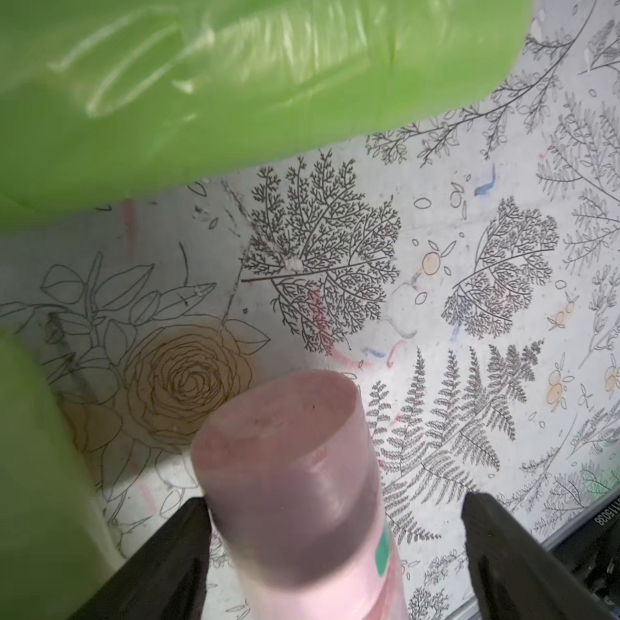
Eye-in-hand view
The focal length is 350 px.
[INFO] offset from gripper axis to the pink roll located at (x=284, y=455): left 1.2cm; up 2.3cm
[INFO] offset from gripper axis to the green roll located at (x=12, y=112): left 4.2cm; up 8.9cm
[INFO] the pink roll located at (x=284, y=455) distance to camera: 8.2cm
